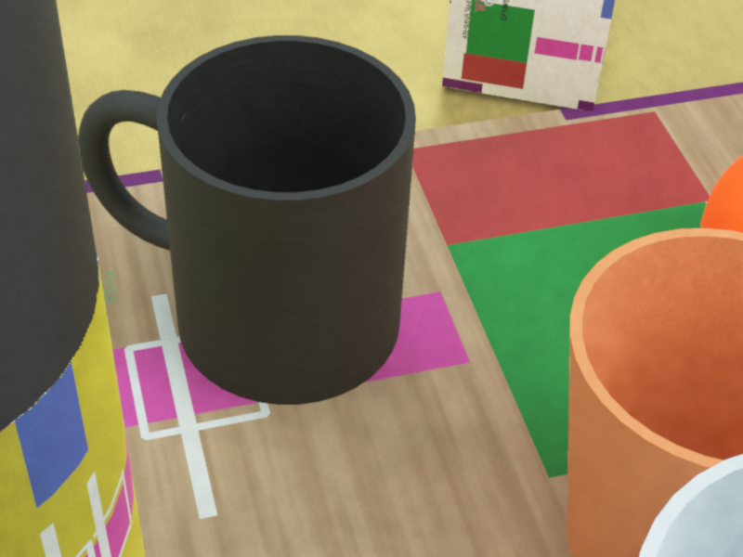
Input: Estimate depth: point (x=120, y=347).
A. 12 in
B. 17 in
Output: B
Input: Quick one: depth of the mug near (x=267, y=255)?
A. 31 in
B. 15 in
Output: B
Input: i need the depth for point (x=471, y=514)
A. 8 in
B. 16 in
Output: B
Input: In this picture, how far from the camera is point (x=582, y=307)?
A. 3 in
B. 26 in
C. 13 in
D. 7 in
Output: C
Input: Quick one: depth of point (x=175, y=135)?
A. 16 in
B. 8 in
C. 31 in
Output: A
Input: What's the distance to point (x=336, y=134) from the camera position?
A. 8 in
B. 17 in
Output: B
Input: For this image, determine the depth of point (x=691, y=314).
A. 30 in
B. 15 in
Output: B
